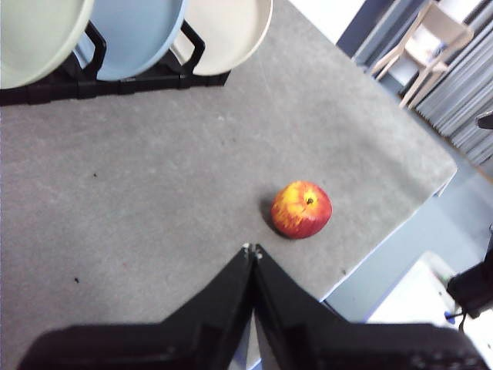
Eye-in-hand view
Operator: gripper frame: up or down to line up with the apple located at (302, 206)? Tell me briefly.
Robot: The gripper should go down.
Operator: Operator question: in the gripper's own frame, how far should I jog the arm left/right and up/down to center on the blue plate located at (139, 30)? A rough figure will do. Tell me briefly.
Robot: It's 14 cm to the left and 10 cm up.
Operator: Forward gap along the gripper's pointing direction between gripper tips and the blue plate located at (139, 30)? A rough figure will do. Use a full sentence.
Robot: In the pointing direction, the distance still to close between the jaws and the blue plate located at (139, 30) is 35 cm.
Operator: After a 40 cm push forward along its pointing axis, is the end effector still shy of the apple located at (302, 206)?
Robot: No.
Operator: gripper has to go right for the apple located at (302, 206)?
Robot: Yes.
